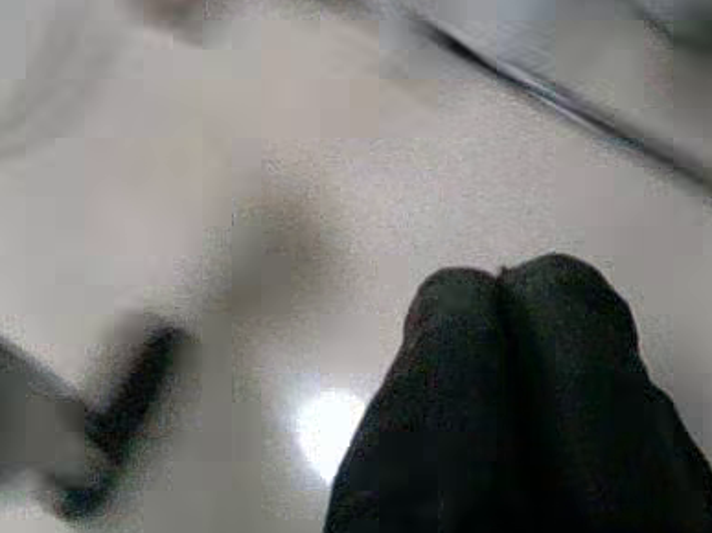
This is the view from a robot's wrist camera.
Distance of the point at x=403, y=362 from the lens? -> 7.5 cm from the camera.
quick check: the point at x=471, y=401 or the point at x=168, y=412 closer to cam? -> The nearer one is the point at x=471, y=401.
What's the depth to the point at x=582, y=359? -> It's about 7.0 cm away.
